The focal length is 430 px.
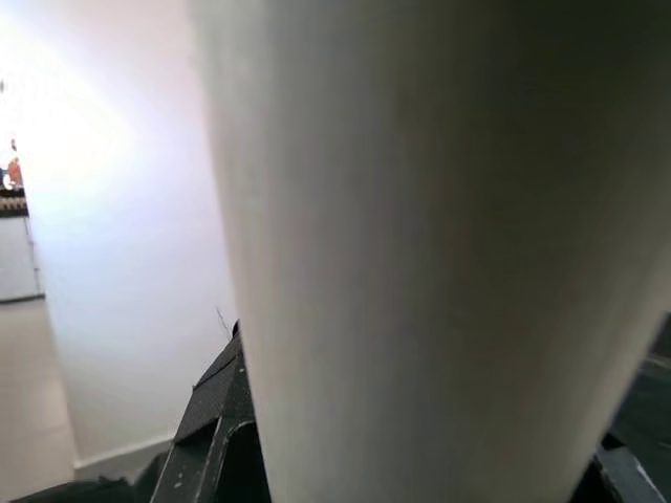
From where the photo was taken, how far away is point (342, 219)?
0.044 metres

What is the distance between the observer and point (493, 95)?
0.037 m

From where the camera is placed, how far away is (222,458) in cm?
6.1

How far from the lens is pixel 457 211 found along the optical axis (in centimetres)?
4.1

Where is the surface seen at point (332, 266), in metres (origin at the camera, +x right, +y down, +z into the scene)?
(0.000, 0.002, 0.047)

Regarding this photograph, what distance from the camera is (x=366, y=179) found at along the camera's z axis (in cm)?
4.1

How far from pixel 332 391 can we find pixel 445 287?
0.067ft

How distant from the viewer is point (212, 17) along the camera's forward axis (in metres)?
0.042

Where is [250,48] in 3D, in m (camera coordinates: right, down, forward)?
(-0.009, -0.020, 0.042)

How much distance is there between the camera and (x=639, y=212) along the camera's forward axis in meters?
0.043

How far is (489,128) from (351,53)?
0.046 ft

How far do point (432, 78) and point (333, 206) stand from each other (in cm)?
1.5

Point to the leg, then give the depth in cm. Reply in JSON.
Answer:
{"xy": [418, 252], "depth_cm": 4.3}

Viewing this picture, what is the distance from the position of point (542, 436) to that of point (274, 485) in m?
0.040

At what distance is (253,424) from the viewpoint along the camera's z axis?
0.213 ft
